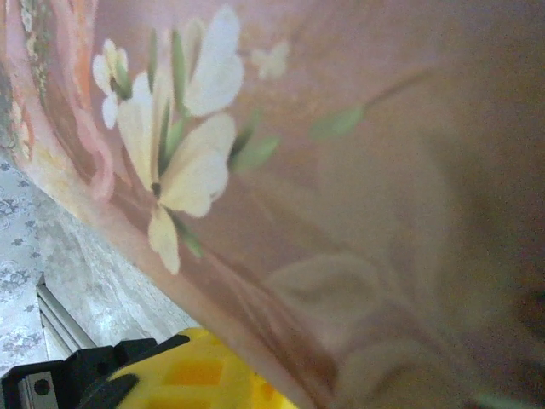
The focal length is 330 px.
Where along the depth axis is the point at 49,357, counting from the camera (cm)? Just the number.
56.8
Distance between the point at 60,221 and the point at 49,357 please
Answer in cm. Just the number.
34.5
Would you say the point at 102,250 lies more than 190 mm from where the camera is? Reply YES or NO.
YES.
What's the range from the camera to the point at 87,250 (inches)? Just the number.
13.0
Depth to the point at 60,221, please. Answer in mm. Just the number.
372
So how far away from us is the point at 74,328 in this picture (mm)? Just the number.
423
